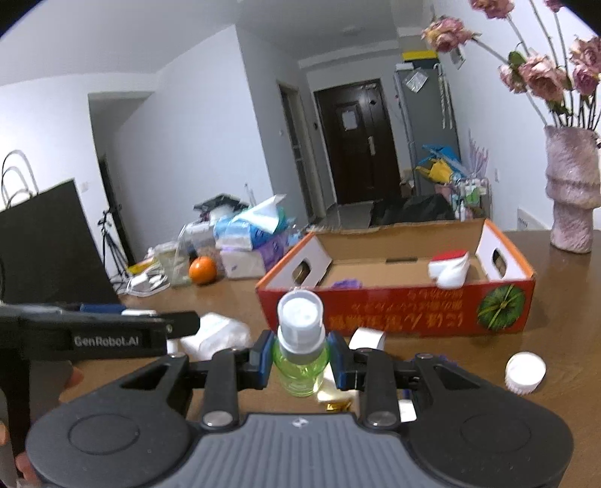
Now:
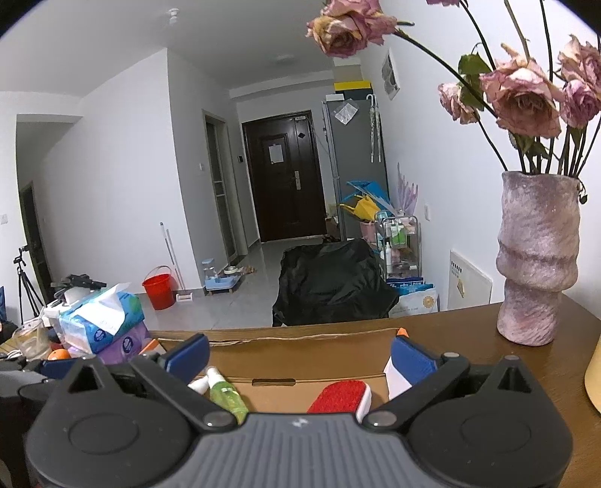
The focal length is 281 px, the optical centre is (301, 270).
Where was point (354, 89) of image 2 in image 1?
[421, 58]
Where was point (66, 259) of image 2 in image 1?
[144, 224]
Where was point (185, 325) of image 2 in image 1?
hidden
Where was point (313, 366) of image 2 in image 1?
[430, 247]
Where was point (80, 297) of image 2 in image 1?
[226, 213]
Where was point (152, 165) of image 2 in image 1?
[233, 131]
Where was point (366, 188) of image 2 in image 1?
[440, 152]
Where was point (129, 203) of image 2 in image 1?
[212, 167]
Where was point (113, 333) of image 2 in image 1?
[270, 233]
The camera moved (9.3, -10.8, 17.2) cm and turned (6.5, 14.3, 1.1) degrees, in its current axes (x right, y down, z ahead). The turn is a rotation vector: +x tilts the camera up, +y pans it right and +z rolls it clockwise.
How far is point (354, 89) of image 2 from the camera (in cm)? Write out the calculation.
Match in image 1: (421, 58)
Lens distortion: too large to triangulate
Depth ≈ 247.0 cm
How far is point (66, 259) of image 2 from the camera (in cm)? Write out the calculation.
Match in image 1: (144, 224)
Lens distortion: too large to triangulate
Depth ≈ 278.0 cm
